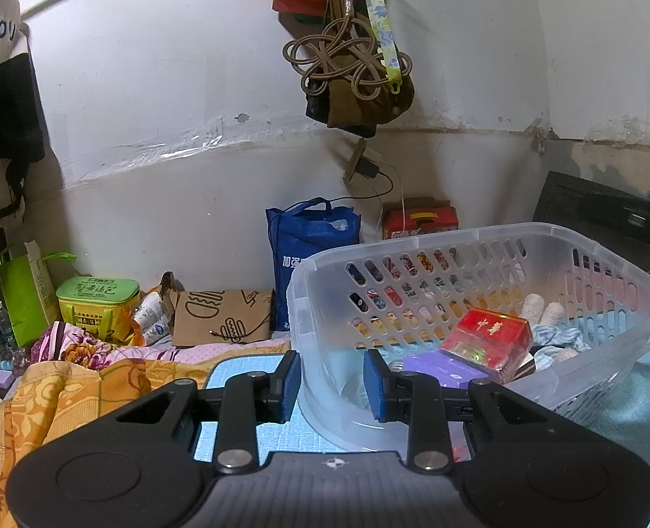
point (179, 523) camera range - 38 mm
deeper of point (204, 18) and point (420, 263) - Point (204, 18)
camera range to point (433, 92) - 953 mm
point (119, 49) distance from lens - 698 mm
depth to point (425, 216) - 1060 mm
viewer distance to point (436, 184) - 1066 mm
